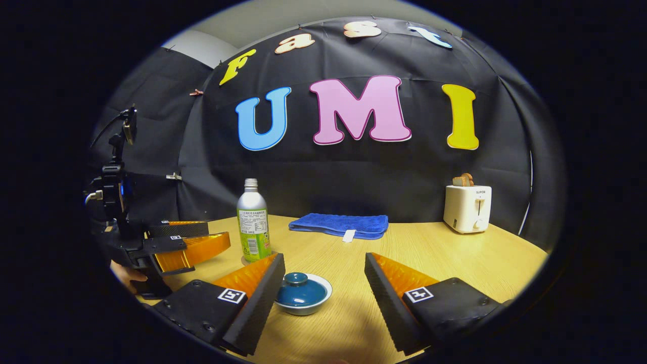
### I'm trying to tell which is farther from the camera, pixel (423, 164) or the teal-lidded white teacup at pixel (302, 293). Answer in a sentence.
Comparing the teal-lidded white teacup at pixel (302, 293) and pixel (423, 164), the more distant object is pixel (423, 164).

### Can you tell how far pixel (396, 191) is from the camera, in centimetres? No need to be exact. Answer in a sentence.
The range from the camera to pixel (396, 191) is 57 centimetres.

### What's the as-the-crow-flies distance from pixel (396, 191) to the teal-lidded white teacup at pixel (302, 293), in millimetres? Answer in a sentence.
The real-world distance between pixel (396, 191) and the teal-lidded white teacup at pixel (302, 293) is approximately 531 millimetres.

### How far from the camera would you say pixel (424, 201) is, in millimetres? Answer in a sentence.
The distance from the camera to pixel (424, 201) is 535 millimetres.

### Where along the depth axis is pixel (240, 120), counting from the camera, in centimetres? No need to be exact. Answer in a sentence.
From the lens, pixel (240, 120) is about 70 centimetres away.

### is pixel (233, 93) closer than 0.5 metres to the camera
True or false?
False

